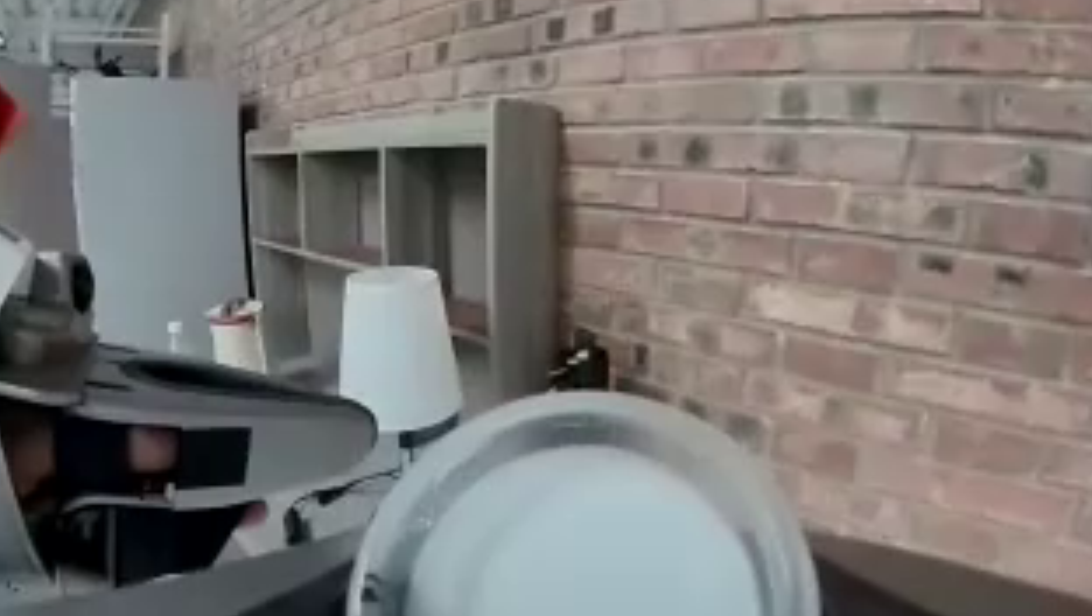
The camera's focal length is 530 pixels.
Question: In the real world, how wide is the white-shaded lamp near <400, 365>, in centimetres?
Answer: Around 13.3 cm across.

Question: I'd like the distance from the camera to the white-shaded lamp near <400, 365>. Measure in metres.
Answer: I'd estimate 0.587 m.

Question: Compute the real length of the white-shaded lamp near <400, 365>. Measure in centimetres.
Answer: About 20.4 cm, I think.

